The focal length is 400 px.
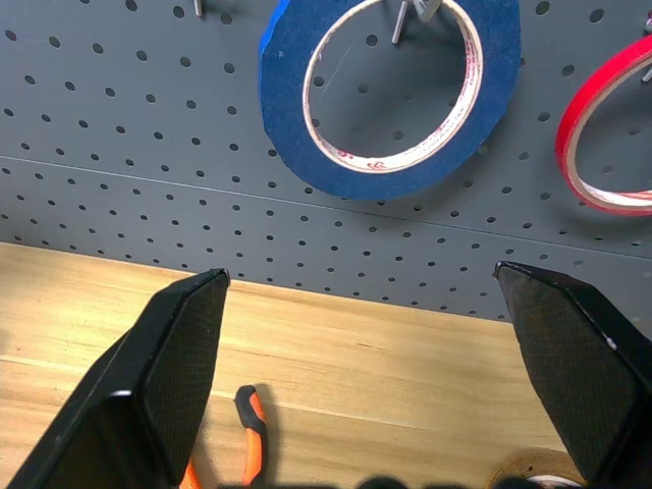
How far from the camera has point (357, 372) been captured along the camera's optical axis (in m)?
0.29

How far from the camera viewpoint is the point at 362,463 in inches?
9.77

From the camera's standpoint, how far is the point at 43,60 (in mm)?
220

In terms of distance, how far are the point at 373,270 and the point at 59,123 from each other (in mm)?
235

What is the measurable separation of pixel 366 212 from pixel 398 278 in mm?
72

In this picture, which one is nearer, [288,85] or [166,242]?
[288,85]

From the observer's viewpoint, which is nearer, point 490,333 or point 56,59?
point 56,59

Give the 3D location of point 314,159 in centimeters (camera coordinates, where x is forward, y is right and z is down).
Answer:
(18.4, -0.3, -3.9)

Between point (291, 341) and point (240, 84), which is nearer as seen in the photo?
point (240, 84)

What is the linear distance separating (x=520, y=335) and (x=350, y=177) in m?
0.12

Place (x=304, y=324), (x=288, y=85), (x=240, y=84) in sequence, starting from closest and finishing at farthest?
(x=288, y=85) → (x=240, y=84) → (x=304, y=324)

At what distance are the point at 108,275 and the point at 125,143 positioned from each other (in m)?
0.13

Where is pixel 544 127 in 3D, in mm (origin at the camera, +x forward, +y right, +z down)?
(210, 118, -61)

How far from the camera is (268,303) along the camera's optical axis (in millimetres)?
326

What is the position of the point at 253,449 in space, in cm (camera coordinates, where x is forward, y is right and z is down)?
(24.0, -4.1, 12.4)

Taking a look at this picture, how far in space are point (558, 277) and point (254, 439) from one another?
0.21 meters

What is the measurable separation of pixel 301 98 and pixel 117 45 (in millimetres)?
118

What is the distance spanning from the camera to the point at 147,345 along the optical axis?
0.216 ft

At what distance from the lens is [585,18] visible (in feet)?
0.56

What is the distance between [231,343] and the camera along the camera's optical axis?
299 millimetres

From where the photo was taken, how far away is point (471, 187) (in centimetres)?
24.4

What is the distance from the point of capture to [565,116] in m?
0.18

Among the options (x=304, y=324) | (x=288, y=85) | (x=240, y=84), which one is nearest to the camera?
(x=288, y=85)
